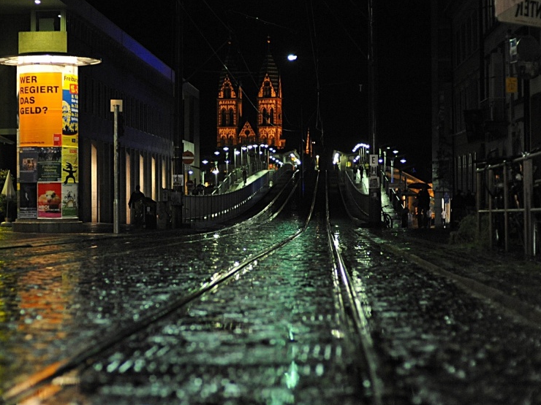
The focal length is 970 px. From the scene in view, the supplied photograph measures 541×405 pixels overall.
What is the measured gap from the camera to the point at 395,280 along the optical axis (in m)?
10.9

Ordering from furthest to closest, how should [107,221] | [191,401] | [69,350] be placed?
[107,221], [69,350], [191,401]

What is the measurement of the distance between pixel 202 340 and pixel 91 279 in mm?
4769

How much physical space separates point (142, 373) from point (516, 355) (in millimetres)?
2219

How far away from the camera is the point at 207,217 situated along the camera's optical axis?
142 ft

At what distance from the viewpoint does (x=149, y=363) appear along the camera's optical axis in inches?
206

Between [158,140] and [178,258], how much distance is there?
190 feet

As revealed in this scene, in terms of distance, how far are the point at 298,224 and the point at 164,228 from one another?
800 centimetres

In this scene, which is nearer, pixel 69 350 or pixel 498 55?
pixel 69 350

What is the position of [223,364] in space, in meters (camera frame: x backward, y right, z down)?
(-5.23, -0.25, 0.87)

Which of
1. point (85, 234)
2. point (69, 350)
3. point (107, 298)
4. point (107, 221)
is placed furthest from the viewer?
point (107, 221)

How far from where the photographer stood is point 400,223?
43.7 m

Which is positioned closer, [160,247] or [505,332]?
[505,332]

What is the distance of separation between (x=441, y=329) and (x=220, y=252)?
32.2 ft

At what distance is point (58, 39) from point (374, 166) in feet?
43.3

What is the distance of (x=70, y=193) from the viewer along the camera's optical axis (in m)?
28.4

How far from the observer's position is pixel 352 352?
5.61m

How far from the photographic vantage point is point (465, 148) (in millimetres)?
48548

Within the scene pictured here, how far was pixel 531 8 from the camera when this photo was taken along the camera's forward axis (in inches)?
419

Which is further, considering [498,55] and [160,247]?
[498,55]

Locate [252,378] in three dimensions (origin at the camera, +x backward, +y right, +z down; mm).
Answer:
(-4814, -89, 870)

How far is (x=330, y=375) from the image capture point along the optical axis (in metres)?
4.89

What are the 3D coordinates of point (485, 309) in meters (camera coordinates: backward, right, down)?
(-7.99, 1.74, 0.87)
